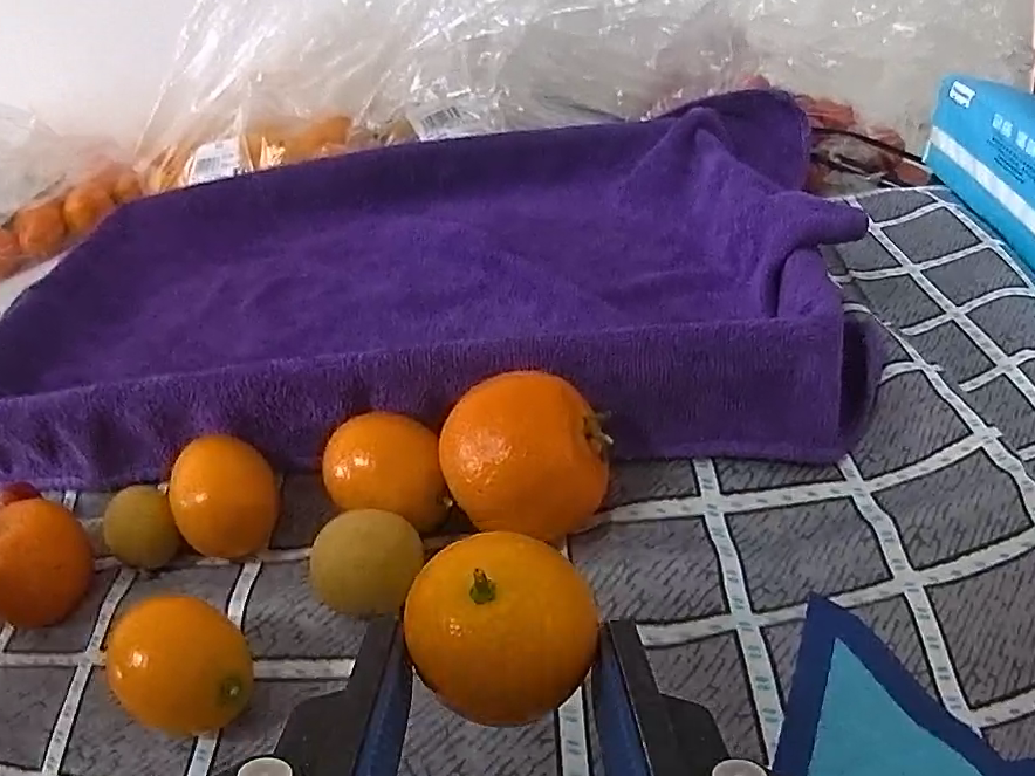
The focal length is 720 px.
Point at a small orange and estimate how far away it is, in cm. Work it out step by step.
Pixel: (498, 613)
Edge pixels: (433, 558), (568, 694)
Size in the image = √((568 − 433)² + (694 − 558)²) = 192 px
Real size ≈ 3.0 cm
Depth = focal length × real size / size in the image = 720 × 3.0 / 192 = 11.2 cm
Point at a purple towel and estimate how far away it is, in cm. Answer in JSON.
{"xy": [648, 265], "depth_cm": 27.7}
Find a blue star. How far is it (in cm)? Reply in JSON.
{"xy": [895, 767], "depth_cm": 12.2}
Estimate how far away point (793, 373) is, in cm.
18.2
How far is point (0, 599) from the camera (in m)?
0.167
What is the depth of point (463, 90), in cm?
35.9
